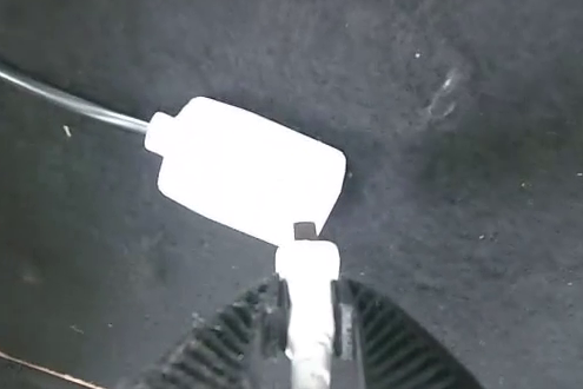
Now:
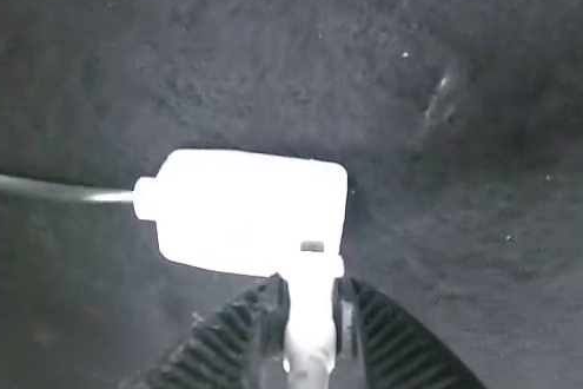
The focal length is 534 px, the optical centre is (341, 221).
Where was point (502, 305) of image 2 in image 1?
[466, 302]
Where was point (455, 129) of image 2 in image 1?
[449, 127]
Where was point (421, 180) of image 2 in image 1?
[412, 171]
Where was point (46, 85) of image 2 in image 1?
[90, 30]
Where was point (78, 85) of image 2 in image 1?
[120, 34]
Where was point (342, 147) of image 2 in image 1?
[347, 129]
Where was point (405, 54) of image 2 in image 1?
[417, 55]
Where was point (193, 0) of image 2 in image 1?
out of view
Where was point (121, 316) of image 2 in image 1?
[109, 266]
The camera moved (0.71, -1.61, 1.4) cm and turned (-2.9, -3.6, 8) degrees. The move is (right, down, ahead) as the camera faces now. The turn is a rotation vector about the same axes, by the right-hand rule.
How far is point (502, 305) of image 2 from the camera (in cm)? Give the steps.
In image 1: (466, 302)
Lens distortion: small
With the camera's turn undone = (466, 302) rotated by (2.9, 3.6, -8) degrees = (509, 255)
Shift in y = 255 - 305 = -50 px
Pixels from centre = 255 - 221 = 34 px
Depth = (focal length · move down - pixels from centre · move ahead) / shift = (534 · (-1.61) - 34 · 1.4) / (-50) = (-859.74 - 47.6) / (-50) = -907.34 / (-50) = 18.1 cm
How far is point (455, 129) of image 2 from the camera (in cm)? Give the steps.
In image 1: (449, 127)
Lens distortion: small
With the camera's turn undone = (449, 127) rotated by (2.9, 3.6, -8) degrees = (469, 80)
Shift in y = 80 - 129 = -49 px
Pixels from centre = 80 - 221 = -141 px
Depth = (focal length · move down - pixels from centre · move ahead) / shift = (534 · (-1.61) - (-141) · 1.4) / (-49) = (-859.74 - (-197.4)) / (-49) = -662.34 / (-49) = 13.5 cm
